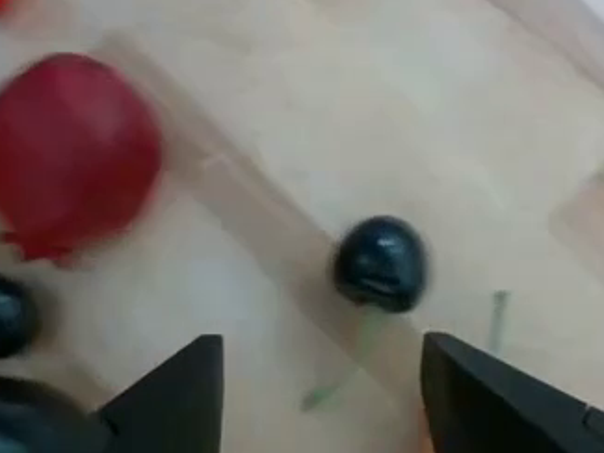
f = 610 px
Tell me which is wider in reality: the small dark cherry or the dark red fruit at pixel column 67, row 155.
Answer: the dark red fruit
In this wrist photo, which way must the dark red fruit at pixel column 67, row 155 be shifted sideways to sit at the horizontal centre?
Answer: right
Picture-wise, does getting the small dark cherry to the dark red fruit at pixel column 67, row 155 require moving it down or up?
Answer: up
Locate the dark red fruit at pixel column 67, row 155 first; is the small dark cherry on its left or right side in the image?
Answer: right
